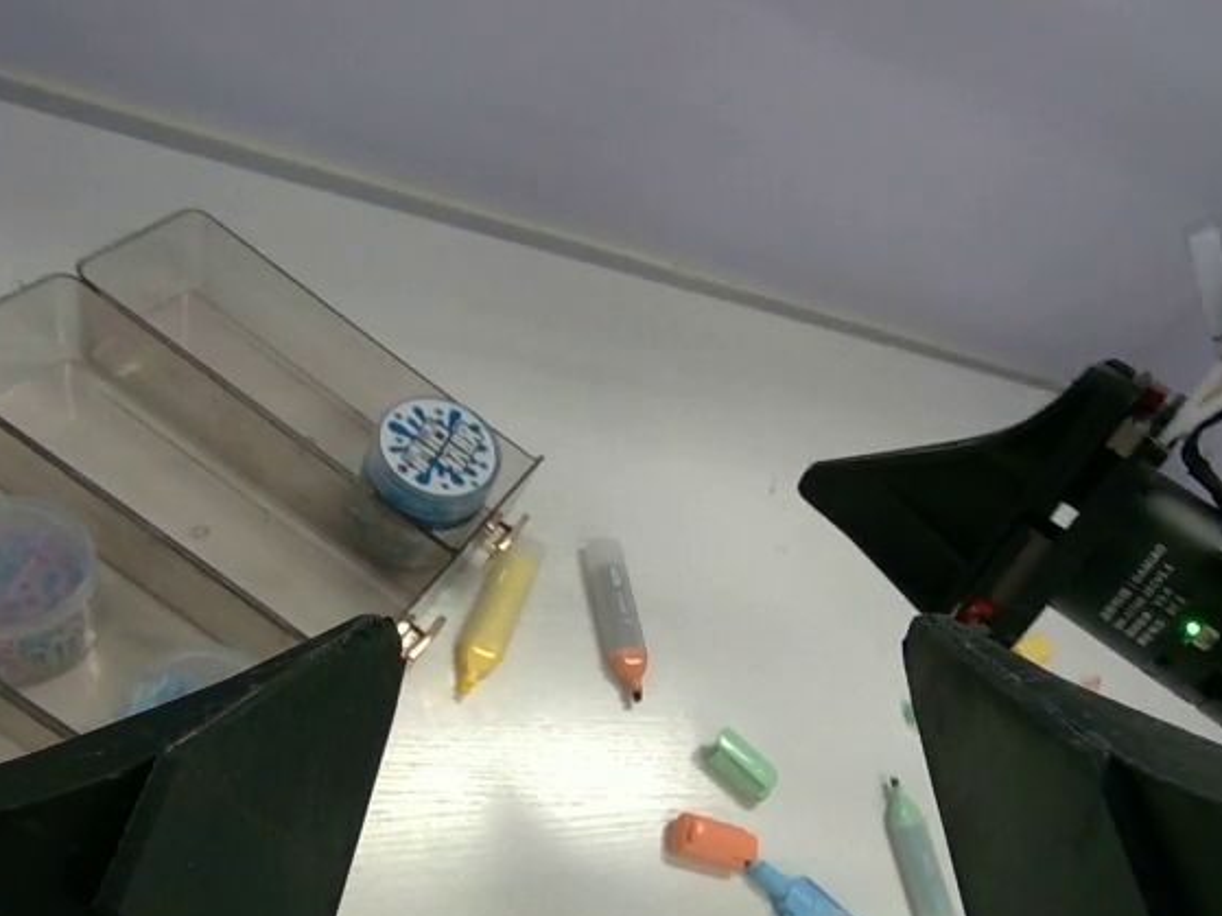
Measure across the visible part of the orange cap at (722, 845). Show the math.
Real span ~ 5.0 cm
Opposite edges: (667, 830), (757, 856)
Apparent span = sqrt((757 - 667)**2 + (856 - 830)**2) = 94 px
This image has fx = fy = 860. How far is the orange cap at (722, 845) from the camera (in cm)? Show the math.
Depth = focal length * real span / apparent span = 860 * 5.0 / 94 = 45.7 cm
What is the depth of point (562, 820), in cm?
43.2
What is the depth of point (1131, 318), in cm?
89.7
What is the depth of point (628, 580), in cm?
51.9
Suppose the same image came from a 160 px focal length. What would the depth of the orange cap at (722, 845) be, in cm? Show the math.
Depth = focal length * real span / apparent span = 160 * 5.0 / 94 = 8.5 cm
